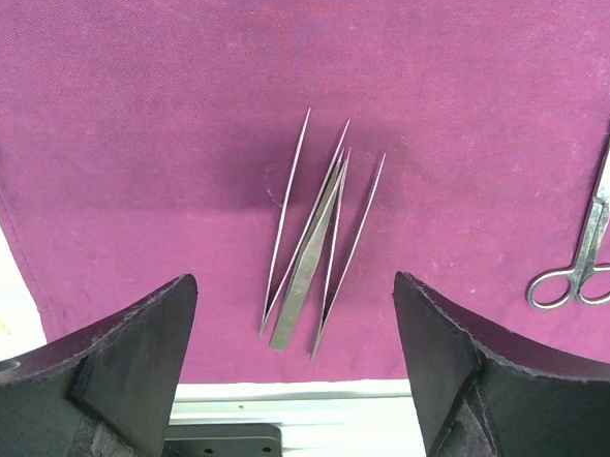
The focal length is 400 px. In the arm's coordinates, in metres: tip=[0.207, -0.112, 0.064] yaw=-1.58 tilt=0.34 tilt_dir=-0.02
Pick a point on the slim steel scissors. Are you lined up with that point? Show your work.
Slim steel scissors: pixel (583, 270)
Spot straight below the gripper: (298, 211)
Offset right in the image ≈ 0.153 m
Offset up in the image ≈ -0.036 m
Image right, in the arm's axes = (cos(yaw), sin(yaw)) = (cos(-1.58), sin(-1.58)) = (-0.009, -1.000)
Image up, in the arm's axes = (-sin(yaw), cos(yaw)) = (1.000, -0.009)
Move = offset right × image right + offset up × image up = 0.153 × (-0.009, -1.000) + (-0.036) × (1.000, -0.009) = (-0.037, -0.153) m
Target = tip + move = (0.207, -0.112) + (-0.037, -0.153) = (0.170, -0.265) m
Length of the move = √((-0.037)² + (-0.153)²) = 0.157 m
Lined up (within 0.02 m)? 0.157 ≥ 0.02, so no
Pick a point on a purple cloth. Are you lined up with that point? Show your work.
Purple cloth: pixel (149, 89)
Spot straight below the gripper: (298, 211)
Offset right in the image ≈ -0.061 m
Offset up in the image ≈ 0.056 m
Image right, in the arm's axes = (cos(yaw), sin(yaw)) = (cos(-1.58), sin(-1.58)) = (-0.009, -1.000)
Image up, in the arm's axes = (-sin(yaw), cos(yaw)) = (1.000, -0.009)
Move = offset right × image right + offset up × image up = -0.061 × (-0.009, -1.000) + 0.056 × (1.000, -0.009) = (0.057, 0.060) m
Target = tip + move = (0.207, -0.112) + (0.057, 0.060) = (0.264, -0.052) m
Length of the move = √(0.057² + 0.060²) = 0.083 m
Lined up (within 0.02 m)? 0.083 ≥ 0.02, so no
